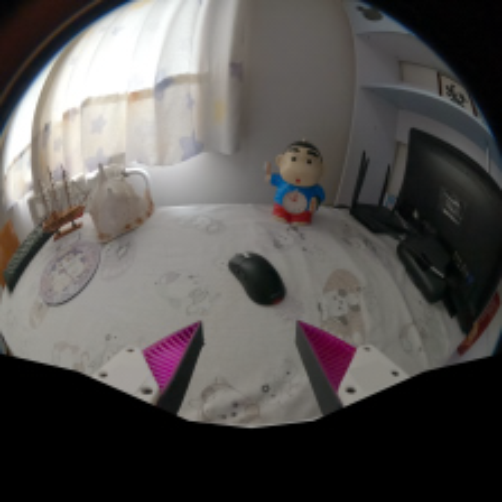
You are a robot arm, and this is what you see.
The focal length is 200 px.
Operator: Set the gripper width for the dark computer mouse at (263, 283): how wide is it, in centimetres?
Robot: Around 5.8 centimetres across.
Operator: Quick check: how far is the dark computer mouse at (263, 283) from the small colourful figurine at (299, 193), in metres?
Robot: Around 0.266 metres.
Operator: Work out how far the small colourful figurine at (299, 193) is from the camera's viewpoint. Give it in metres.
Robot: Roughly 0.470 metres from the viewpoint.
